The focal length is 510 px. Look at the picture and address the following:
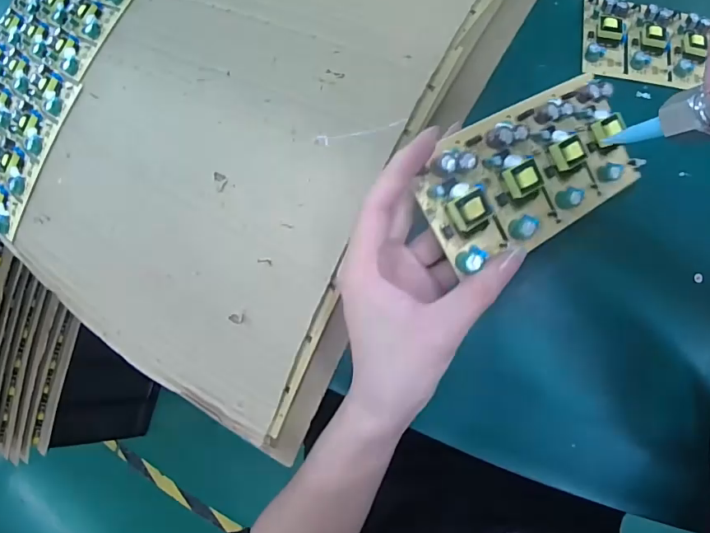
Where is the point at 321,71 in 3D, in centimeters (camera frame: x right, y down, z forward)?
(-2.6, -12.2, 30.9)

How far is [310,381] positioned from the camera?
12.98 inches

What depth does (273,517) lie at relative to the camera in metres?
0.31

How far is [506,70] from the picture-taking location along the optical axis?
13.06 inches

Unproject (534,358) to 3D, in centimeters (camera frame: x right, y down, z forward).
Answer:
(10.9, 5.8, 29.7)

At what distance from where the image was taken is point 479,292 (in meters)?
0.24

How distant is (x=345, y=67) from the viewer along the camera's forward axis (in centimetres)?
30.6

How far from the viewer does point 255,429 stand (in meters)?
0.29

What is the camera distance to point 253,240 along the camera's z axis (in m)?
0.30

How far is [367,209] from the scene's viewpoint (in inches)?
9.52

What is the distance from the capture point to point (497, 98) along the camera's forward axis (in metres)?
0.33
